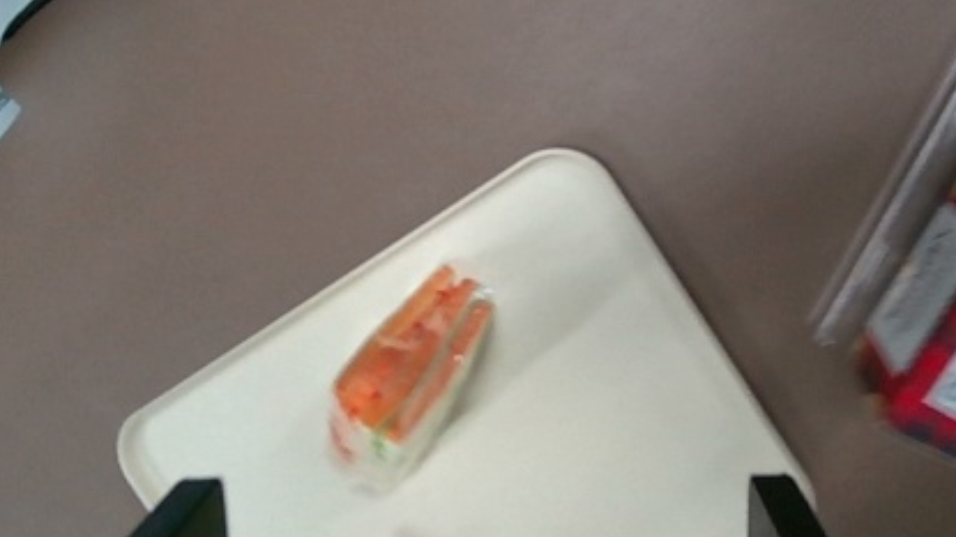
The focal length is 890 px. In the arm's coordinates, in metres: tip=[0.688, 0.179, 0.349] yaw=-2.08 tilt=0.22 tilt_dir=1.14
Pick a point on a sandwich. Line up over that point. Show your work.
Sandwich: at (406, 372)
Spot straight below the gripper: (671, 182)
Error right in the image ~ -0.128 m
Error up in the image ~ -0.086 m
Image right, in the arm's axes = (cos(yaw), sin(yaw)) = (cos(-2.08), sin(-2.08)) = (-0.487, -0.873)
Image up, in the arm's axes = (-sin(yaw), cos(yaw)) = (0.873, -0.487)
Move = error right * image right + error up * image up = -0.128 * (-0.487, -0.873) + (-0.086) * (0.873, -0.487) = (-0.013, 0.154) m
Target = tip + move = (0.688, 0.179) + (-0.013, 0.154) = (0.675, 0.333) m
Distance to move = sqrt((-0.013)**2 + 0.154**2) = 0.155 m
Lined up before the move (within 0.02 m)? 0.155 >= 0.02, so no
